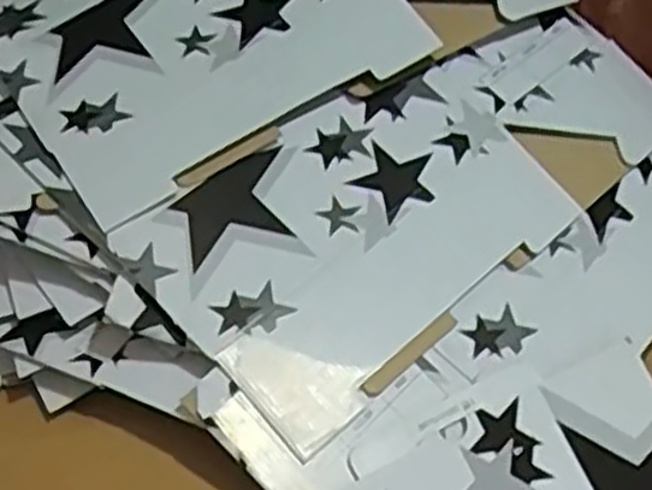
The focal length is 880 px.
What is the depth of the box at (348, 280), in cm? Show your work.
Edges: (203, 353), (484, 102)
True span ≈ 25.4 cm
Span in the image = √((484 - 203)² + (353 - 102)²) = 377 px
Distance from the camera = focal length × true span / span in the image = 880 × 25.4 / 377 = 59.3 cm
